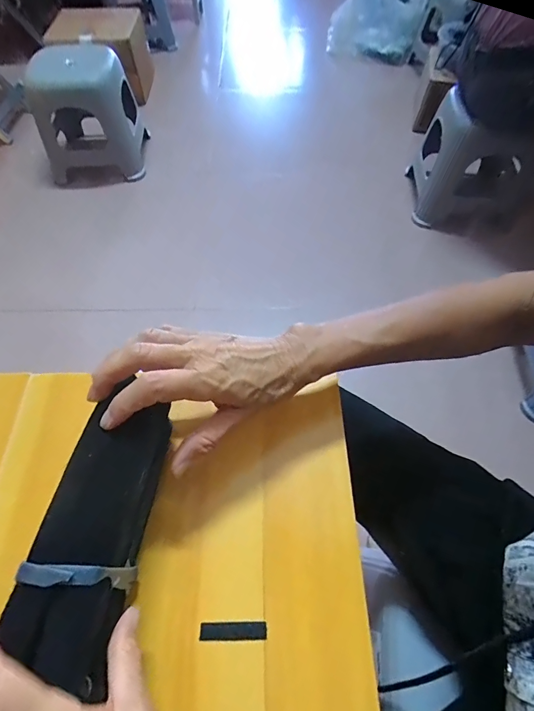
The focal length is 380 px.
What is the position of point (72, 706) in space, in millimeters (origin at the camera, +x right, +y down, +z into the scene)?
(-85, 155, 169)

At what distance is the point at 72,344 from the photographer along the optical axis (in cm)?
110.8

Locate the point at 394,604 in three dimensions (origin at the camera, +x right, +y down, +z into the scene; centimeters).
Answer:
(15.2, 29.7, 45.7)

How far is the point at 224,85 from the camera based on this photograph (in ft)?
6.900

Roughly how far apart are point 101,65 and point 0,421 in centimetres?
127.0

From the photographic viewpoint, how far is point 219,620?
0.903 ft

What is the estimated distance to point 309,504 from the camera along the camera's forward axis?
0.318m

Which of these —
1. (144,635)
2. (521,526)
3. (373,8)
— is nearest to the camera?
(144,635)

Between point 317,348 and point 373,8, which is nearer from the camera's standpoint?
point 317,348

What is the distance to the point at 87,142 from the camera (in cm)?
134.4

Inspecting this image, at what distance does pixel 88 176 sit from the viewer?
134.7 centimetres

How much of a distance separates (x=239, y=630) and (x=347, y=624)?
7.7 centimetres

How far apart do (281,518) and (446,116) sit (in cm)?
104.6

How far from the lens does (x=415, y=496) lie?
0.414 meters

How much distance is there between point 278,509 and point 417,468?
7.58 inches

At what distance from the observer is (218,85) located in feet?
6.990

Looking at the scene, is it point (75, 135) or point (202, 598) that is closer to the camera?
point (202, 598)

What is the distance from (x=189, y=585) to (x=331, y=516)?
121 millimetres

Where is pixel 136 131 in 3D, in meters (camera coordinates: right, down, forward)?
(-0.498, -0.854, 1.465)

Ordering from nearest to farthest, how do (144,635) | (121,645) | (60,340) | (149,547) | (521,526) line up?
(121,645)
(144,635)
(149,547)
(521,526)
(60,340)

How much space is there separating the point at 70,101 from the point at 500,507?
1505mm

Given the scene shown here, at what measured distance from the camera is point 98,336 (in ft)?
3.692

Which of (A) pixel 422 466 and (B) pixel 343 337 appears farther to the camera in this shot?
(A) pixel 422 466
